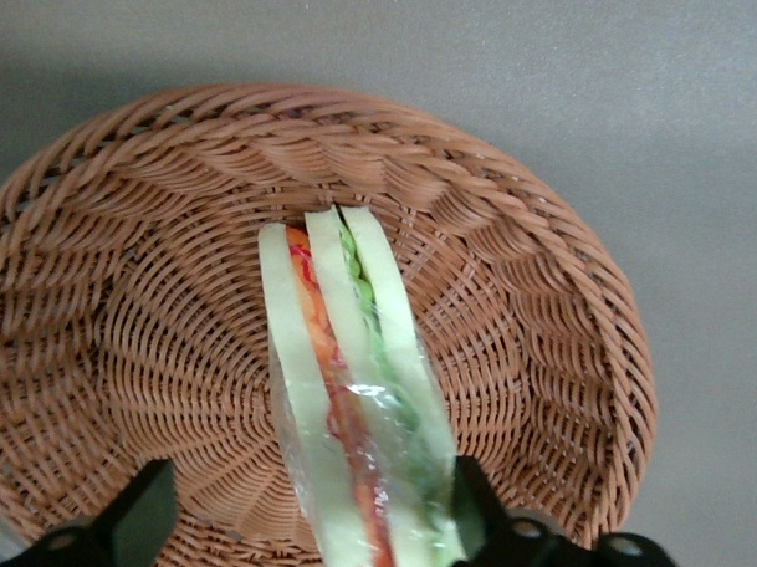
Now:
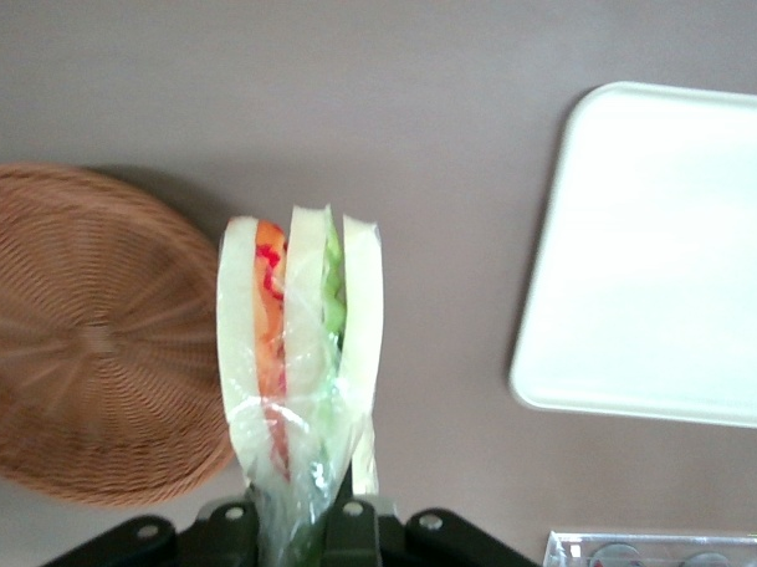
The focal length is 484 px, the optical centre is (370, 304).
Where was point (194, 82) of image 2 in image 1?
out of view
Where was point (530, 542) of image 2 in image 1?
out of view
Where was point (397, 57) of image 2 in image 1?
out of view
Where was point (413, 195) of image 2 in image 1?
out of view
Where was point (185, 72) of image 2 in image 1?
out of view
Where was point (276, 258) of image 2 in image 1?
moved
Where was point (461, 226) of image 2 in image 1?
out of view
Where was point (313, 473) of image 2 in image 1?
moved
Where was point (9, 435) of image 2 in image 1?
hidden
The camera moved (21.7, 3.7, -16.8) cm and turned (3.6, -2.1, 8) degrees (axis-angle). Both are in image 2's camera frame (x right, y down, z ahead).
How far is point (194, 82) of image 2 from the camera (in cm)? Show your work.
Same point in image 1: out of view, so can't triangulate
Depth by eye ≈ 34.4 cm
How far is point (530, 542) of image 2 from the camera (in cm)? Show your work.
Same point in image 1: out of view, so can't triangulate
Depth by eye ≈ 50.0 cm
